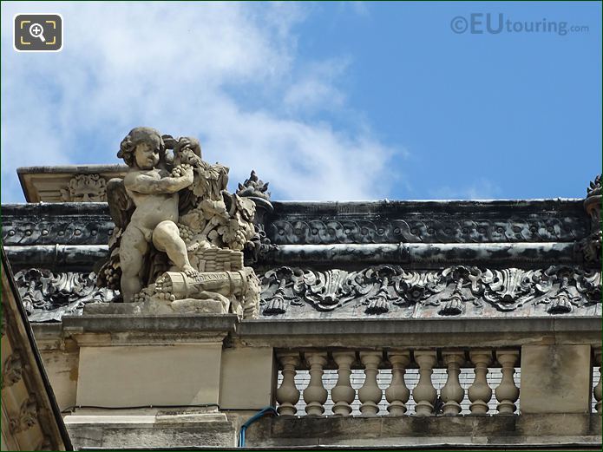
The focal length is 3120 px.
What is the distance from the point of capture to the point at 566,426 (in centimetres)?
2872

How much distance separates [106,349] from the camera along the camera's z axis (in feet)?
97.8

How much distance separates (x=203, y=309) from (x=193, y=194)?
1573mm

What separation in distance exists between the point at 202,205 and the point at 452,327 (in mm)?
3139

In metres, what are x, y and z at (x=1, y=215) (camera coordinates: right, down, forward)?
(-3.16, -0.11, 32.91)

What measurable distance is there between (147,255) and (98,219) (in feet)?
12.7

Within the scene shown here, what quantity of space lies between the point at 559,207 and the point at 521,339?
193 inches

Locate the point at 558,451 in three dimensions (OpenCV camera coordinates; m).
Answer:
(2.32, 2.04, 28.22)

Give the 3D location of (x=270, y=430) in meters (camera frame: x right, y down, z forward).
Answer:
(-0.29, 1.91, 29.14)

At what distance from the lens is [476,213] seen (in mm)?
34219

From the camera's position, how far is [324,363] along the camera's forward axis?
2962 cm

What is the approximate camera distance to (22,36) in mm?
30969

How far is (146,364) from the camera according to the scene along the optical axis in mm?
29625

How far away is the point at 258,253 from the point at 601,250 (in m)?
3.61

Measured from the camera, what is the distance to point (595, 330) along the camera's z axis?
29062 millimetres

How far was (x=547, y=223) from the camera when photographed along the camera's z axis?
111 ft

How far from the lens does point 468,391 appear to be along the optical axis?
97.0ft

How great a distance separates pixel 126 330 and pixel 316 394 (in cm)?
194
